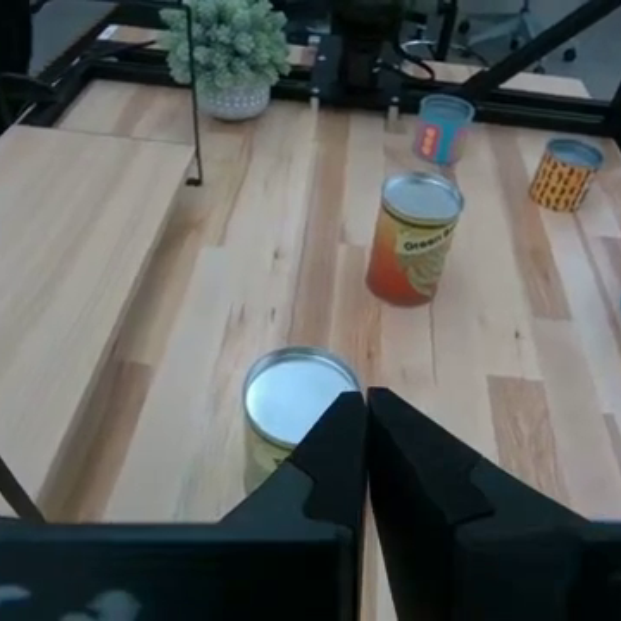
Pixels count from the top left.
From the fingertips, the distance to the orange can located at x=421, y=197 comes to 36.9 cm.
